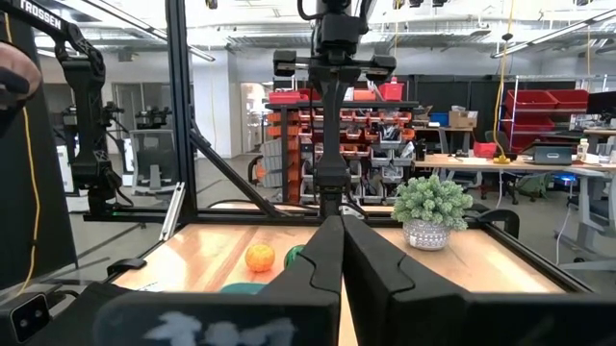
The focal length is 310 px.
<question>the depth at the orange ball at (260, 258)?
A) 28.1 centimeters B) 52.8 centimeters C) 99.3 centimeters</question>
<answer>B) 52.8 centimeters</answer>
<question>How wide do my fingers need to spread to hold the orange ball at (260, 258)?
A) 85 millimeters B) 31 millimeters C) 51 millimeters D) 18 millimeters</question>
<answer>C) 51 millimeters</answer>
